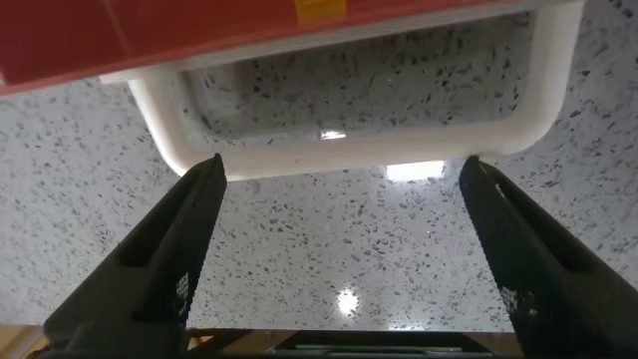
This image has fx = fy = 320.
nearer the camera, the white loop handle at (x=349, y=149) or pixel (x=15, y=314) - The white loop handle at (x=349, y=149).
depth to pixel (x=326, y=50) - 13.9 cm.
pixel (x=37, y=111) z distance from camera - 17.3 cm.
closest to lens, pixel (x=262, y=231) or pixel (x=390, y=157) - Pixel (x=390, y=157).
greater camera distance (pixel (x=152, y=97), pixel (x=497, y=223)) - Pixel (x=152, y=97).
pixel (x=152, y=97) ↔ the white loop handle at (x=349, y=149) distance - 7.8 cm.
